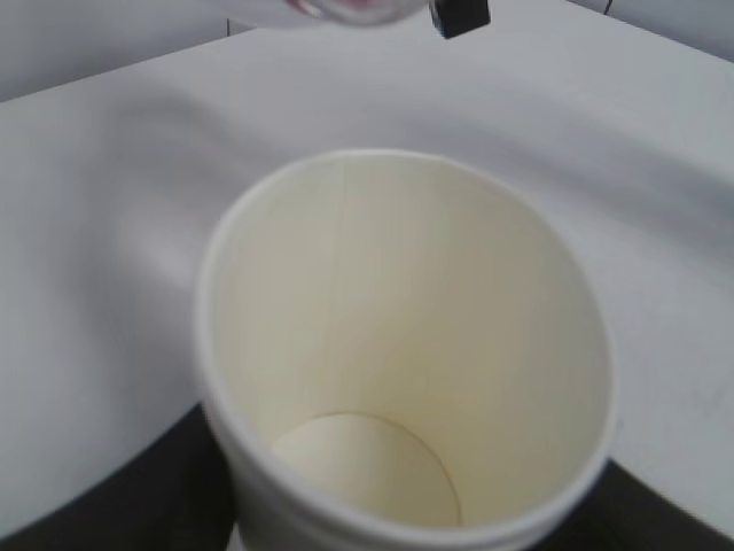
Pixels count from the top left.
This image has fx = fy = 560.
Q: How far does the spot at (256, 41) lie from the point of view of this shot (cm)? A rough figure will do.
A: Somewhere near 45 cm.
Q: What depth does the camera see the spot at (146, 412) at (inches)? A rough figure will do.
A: 8 in from the camera.
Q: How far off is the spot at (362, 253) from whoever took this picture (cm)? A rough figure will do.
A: About 13 cm from the camera.
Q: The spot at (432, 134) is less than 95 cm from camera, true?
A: Yes
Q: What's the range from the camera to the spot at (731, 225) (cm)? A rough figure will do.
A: Its depth is about 35 cm.
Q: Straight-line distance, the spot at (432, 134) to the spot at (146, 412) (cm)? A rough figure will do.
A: Around 26 cm.
